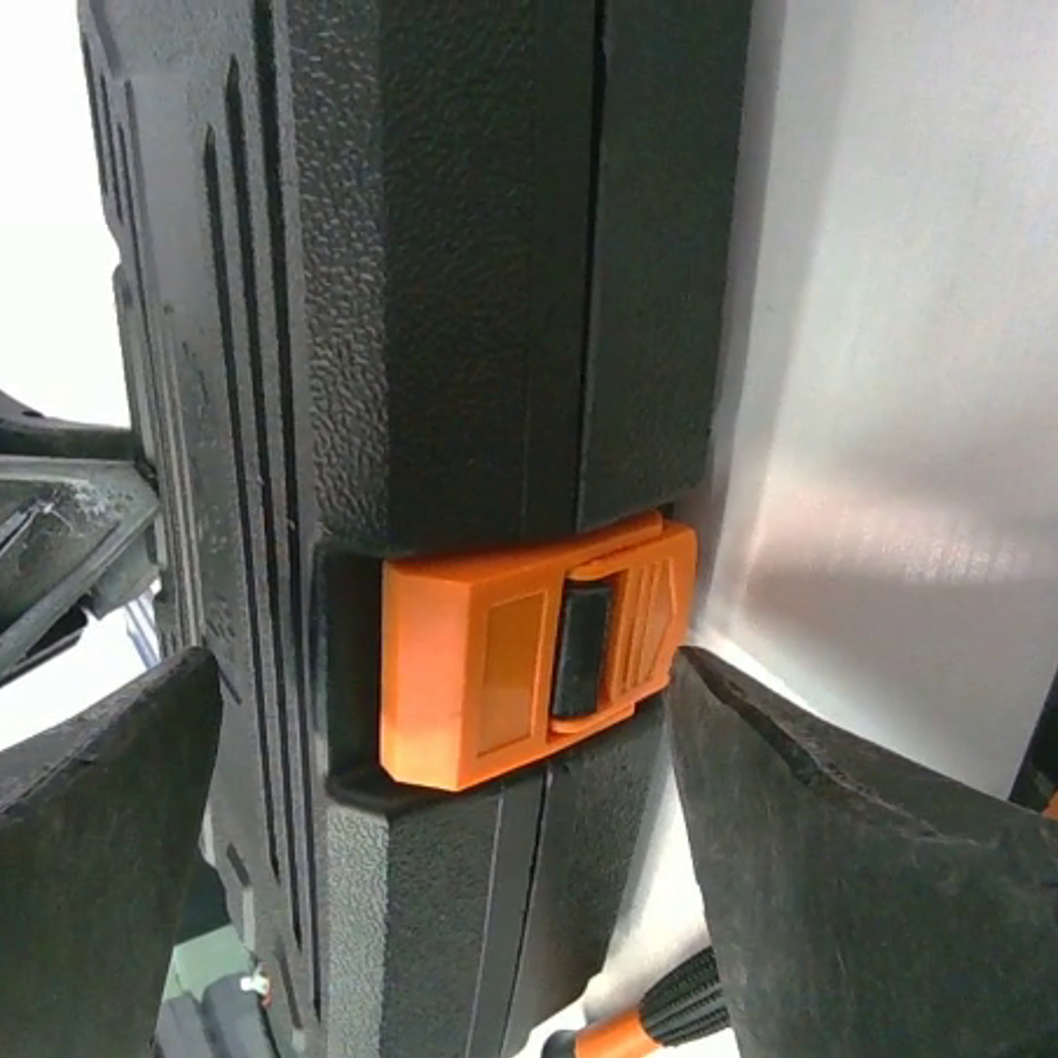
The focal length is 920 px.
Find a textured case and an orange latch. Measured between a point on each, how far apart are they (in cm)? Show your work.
Textured case: at (368, 197), depth ≈ 10.9 cm
Orange latch: at (525, 649), depth ≈ 13.8 cm
Offset in the image plane ≈ 6.0 cm
Depth offset = 13.8 − 10.9 = 2.9 cm
Total distance = √(offset in the image plane² + depth offset²) = √(6.0² + 2.9²) = 6.7 cm
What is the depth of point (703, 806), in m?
0.127
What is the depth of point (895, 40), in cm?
11.0
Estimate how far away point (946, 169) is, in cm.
10.8
